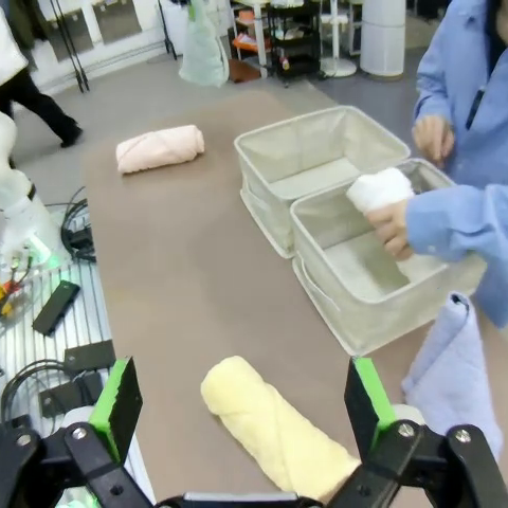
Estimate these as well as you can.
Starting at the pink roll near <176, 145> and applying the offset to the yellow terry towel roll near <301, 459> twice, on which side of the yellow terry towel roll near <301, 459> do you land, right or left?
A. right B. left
A

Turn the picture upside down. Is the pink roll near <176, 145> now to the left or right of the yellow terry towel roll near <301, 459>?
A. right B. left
A

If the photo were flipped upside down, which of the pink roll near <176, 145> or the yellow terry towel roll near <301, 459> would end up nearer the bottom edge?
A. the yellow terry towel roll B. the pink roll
B

